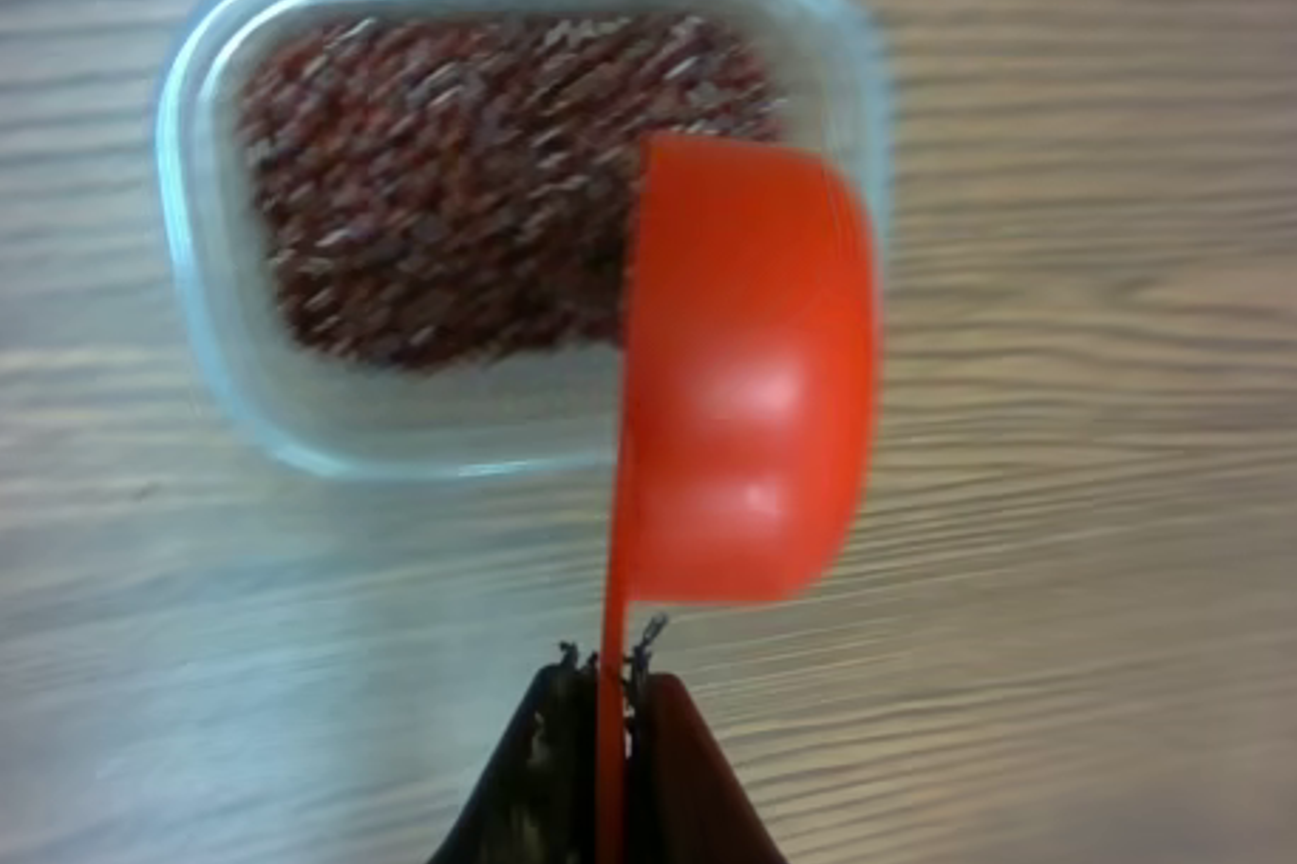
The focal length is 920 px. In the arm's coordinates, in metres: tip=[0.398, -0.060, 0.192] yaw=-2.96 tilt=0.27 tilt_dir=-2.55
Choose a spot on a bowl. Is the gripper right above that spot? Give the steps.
Bowl: at (511, 415)
Where the gripper would land: (481, 321)
Gap right in the picture ≈ 0.006 m
Gap up in the picture ≈ -0.027 m
Picture right, in the arm's axes = (cos(yaw), sin(yaw)) = (cos(-2.96), sin(-2.96)) = (-0.984, -0.181)
Picture up, in the arm's axes = (-sin(yaw), cos(yaw)) = (0.181, -0.984)
Move = gap right · picture right + gap up · picture up = 0.006 · (-0.984, -0.181) + (-0.027) · (0.181, -0.984) = (-0.011, 0.025) m
New position = tip + move = (0.398, -0.060) + (-0.011, 0.025) = (0.387, -0.035) m
Length of the move = √((-0.011)² + 0.025²) = 0.027 m
Lined up (within 0.02 m)? 0.027 ≥ 0.02, so no
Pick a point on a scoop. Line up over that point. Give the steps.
Scoop: at (749, 372)
Where the gripper would land: (481, 321)
Gap right in the picture ≈ 0.014 m
Gap up in the picture ≈ 0.034 m (measured parallel to the ground, though from here the point appears below the landing spot)
Picture right, in the arm's axes = (cos(yaw), sin(yaw)) = (cos(-2.96), sin(-2.96)) = (-0.984, -0.181)
Picture up, in the arm's axes = (-sin(yaw), cos(yaw)) = (0.181, -0.984)
Move = gap right · picture right + gap up · picture up = 0.014 · (-0.984, -0.181) + 0.034 · (0.181, -0.984) = (-0.008, -0.036) m
New position = tip + move = (0.398, -0.060) + (-0.008, -0.036) = (0.390, -0.096) m
Length of the move = √((-0.008)² + (-0.036)²) = 0.037 m
Lined up already (within 0.02 m)? 0.037 ≥ 0.02, so no
